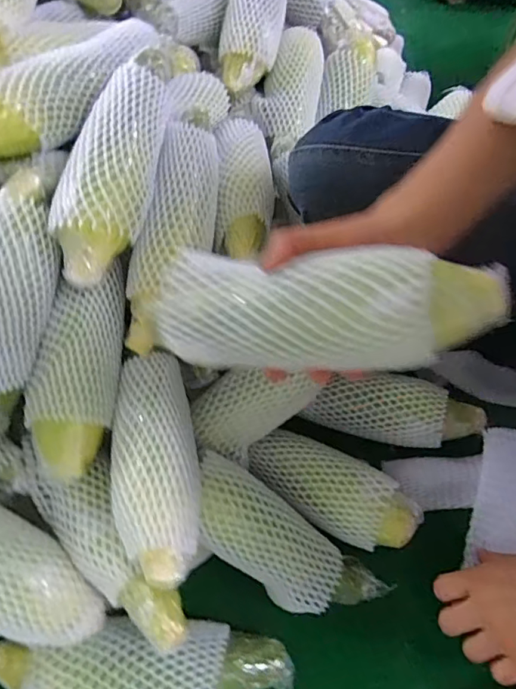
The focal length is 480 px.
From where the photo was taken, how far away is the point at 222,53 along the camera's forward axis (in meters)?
0.592

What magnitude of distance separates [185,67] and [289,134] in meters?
0.161

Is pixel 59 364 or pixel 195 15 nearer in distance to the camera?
pixel 59 364

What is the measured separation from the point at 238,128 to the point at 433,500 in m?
0.475

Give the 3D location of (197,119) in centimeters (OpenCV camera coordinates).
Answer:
(-6.1, -22.9, 47.6)

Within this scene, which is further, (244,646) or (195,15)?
(195,15)

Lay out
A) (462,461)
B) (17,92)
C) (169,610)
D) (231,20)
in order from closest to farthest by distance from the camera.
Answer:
(169,610), (17,92), (462,461), (231,20)

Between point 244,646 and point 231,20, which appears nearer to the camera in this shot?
point 244,646

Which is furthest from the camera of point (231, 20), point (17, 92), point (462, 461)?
point (231, 20)

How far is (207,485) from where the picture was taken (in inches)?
16.44

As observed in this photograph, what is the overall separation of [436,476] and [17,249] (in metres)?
0.476

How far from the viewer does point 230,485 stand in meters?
0.425

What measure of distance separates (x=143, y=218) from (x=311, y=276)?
217 mm

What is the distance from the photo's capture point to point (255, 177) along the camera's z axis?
0.497 m

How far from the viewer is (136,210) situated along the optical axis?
429 mm

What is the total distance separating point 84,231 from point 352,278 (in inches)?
9.93

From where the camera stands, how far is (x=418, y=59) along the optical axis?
1064mm

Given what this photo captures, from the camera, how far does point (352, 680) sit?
45.5cm

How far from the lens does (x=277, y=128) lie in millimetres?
588

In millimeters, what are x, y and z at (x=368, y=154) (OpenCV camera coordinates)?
(96, -166, 405)

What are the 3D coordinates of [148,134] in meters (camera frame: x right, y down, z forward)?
(-0.102, -0.196, 0.436)

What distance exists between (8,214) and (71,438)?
0.665ft

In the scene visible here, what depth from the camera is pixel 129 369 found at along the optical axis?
44.6 cm
